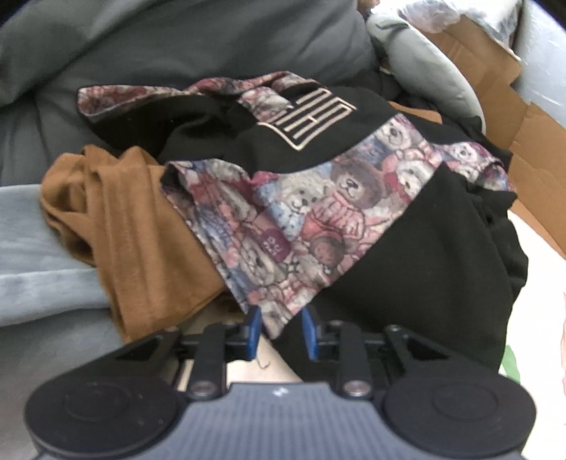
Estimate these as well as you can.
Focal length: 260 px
Could you figure out which of the beige line emblem at <313, 118> and the point at <441, 355> is farther away? -> The beige line emblem at <313, 118>.
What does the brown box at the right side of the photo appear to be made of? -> The brown box appears to be made of cardboard.
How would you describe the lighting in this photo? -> The scene is brightly and fairly evenly lit, with the pale surface at the right appearing especially bright.
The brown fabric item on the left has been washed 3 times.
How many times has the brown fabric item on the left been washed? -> The brown fabric item on the left has been washed 3 times.
Is the point at <215, 271> less than 4 inches from the camera? -> No.
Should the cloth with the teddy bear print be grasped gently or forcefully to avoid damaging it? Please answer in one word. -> Gently
